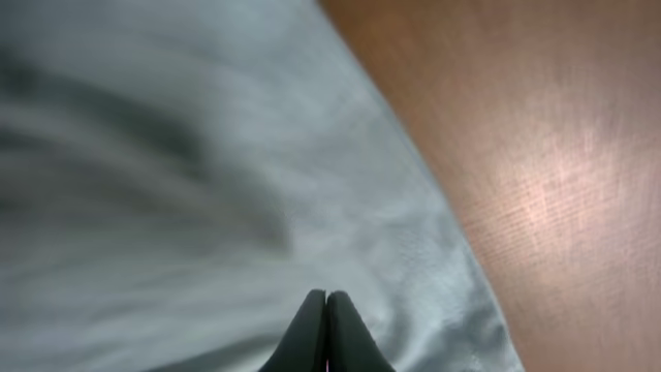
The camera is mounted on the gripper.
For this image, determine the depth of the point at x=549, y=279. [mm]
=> 135
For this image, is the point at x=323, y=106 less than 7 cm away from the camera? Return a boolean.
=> false
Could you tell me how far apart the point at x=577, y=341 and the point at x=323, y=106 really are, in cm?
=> 15.0
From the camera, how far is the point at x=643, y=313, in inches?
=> 5.5
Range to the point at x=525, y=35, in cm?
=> 10.3
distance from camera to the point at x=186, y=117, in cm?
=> 11.3
